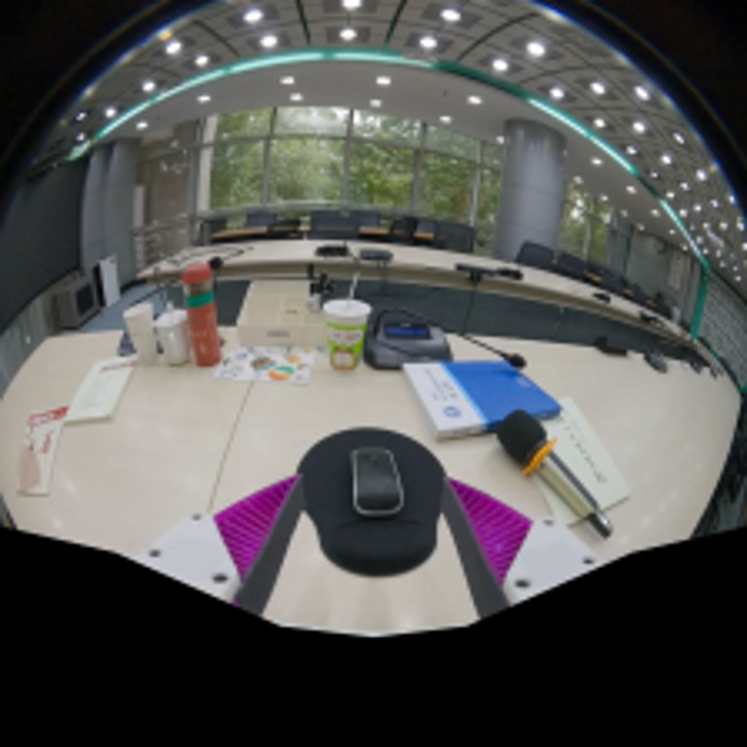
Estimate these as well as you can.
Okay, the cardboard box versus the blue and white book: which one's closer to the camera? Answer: blue and white book
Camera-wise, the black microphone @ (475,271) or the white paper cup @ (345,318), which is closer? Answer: white paper cup
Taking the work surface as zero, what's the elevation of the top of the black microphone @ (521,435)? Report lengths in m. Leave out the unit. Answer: 0.070
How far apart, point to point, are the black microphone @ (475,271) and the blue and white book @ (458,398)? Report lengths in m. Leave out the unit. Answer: 1.434
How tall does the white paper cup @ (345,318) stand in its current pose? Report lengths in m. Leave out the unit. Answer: 0.136
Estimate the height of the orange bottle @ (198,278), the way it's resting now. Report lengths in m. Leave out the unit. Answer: 0.215
